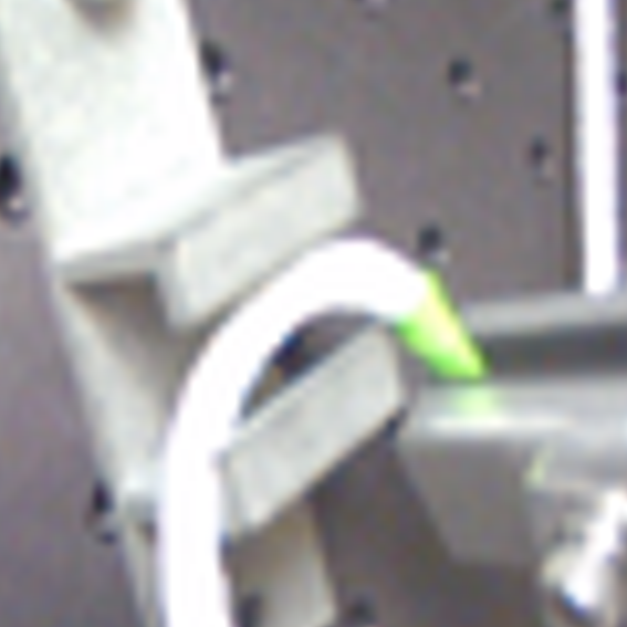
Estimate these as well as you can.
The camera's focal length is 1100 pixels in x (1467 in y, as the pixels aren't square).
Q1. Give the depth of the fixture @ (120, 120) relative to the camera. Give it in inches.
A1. The fixture @ (120, 120) lies at roughly 5.5 inches from the camera.

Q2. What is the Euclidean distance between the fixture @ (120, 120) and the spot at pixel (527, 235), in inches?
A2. Taking depth into account, the fixture @ (120, 120) and the spot at pixel (527, 235) are 3.6 inches apart.

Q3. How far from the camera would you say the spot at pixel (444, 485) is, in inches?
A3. The range from the camera to the spot at pixel (444, 485) is 5.4 inches.

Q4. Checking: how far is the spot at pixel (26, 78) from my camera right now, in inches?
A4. The spot at pixel (26, 78) has a depth from the camera of 5.2 inches.

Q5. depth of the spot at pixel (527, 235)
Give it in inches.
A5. The spot at pixel (527, 235) sits 8.0 inches from the camera.

